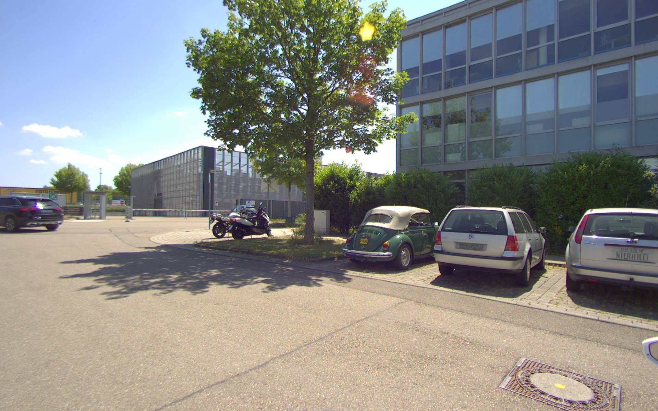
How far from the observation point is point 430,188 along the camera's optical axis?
13.2m

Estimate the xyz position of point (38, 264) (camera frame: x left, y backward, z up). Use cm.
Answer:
(617, -709, -115)

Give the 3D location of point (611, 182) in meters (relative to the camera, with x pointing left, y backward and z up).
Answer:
(-8.12, -9.78, 0.72)

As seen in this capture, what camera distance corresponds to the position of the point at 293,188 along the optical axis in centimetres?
5474

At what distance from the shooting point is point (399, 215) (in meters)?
8.17

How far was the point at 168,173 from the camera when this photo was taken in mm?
52216

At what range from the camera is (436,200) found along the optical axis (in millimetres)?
13201

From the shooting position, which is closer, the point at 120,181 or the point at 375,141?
the point at 375,141

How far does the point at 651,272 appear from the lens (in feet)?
16.5

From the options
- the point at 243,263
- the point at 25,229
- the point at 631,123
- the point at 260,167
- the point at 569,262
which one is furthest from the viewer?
the point at 260,167

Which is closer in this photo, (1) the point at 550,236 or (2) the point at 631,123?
(1) the point at 550,236

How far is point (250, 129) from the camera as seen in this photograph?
11259 mm

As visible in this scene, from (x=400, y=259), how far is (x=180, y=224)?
1541 cm

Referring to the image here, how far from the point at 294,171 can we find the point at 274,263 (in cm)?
1462

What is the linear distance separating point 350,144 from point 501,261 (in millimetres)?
6752

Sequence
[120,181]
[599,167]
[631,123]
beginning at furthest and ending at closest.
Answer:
[120,181] → [631,123] → [599,167]

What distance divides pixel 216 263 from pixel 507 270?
6169mm

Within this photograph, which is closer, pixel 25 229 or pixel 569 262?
pixel 569 262

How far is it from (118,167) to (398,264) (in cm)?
8476

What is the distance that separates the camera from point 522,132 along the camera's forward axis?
15024mm

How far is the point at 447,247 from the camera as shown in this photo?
6565 millimetres

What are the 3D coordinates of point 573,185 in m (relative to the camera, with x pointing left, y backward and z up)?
(-7.35, -10.25, 0.67)

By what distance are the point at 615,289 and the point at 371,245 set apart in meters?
4.58
